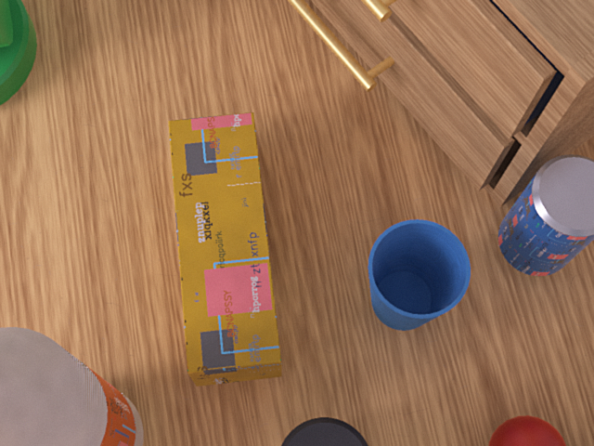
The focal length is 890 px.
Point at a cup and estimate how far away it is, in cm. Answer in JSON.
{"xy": [417, 273], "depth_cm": 76.5}
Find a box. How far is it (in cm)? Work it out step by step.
Position in the image: (224, 251)
Edges: (209, 117), (235, 381)
Apparent size = √((235 - 209)² + (381 - 117)²) = 265 px
Actual size ≈ 21.7 cm
Distance = focal length · actual size / apparent size = 890 · 21.7 / 265 = 72.9 cm
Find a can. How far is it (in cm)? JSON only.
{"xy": [550, 217], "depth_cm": 66.2}
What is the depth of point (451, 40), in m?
0.656
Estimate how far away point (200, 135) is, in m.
0.734
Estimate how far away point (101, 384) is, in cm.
59.1
